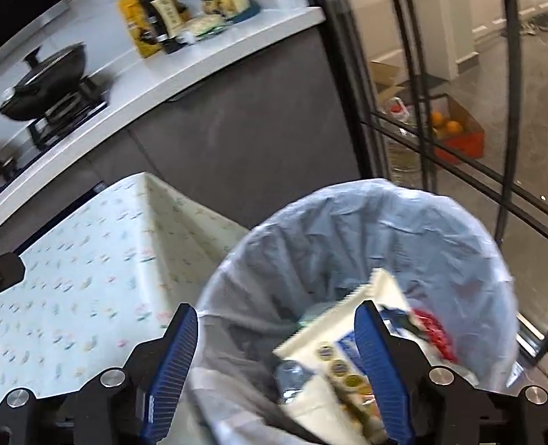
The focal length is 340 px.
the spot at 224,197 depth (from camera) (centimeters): 90.4
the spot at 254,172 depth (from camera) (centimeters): 90.4
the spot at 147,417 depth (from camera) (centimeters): 6.6
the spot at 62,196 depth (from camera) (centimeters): 69.9
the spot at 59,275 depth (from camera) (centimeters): 41.4
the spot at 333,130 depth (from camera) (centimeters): 93.7
